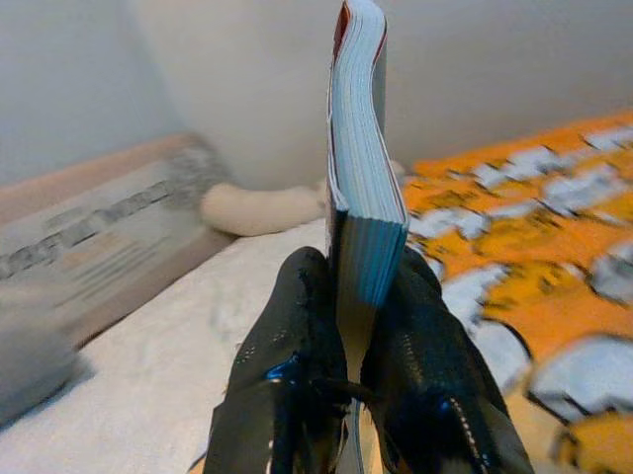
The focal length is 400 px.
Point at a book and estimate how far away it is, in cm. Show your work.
Pixel: (368, 221)
Edge pixels: (328, 190), (399, 189)
Apparent size = √((399 - 328)² + (190 - 189)²) = 71 px
True size ≈ 1.2 cm
Depth = focal length × true size / apparent size = 400 × 1.2 / 71 = 6.8 cm
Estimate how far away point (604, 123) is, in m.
0.909
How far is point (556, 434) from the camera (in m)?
0.305
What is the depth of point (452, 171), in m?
1.077
